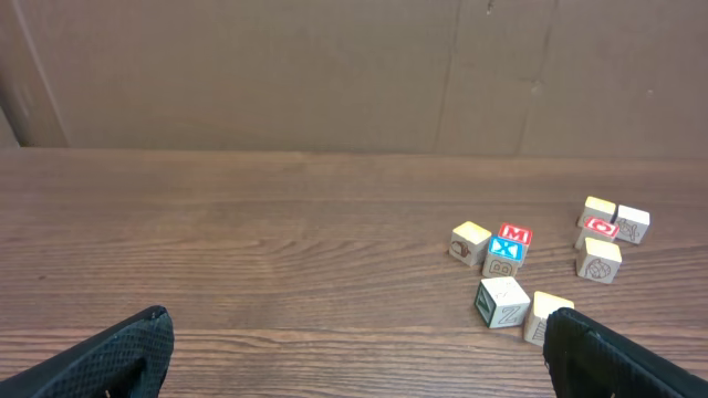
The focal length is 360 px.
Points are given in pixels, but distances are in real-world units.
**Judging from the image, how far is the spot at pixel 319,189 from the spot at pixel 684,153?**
65.8 cm

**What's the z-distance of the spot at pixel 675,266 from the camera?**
38.2 cm

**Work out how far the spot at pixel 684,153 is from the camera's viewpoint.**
63.8 cm

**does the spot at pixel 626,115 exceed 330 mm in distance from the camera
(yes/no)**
yes

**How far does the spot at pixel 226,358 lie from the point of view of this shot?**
27.1 cm

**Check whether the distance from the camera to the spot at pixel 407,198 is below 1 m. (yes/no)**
yes

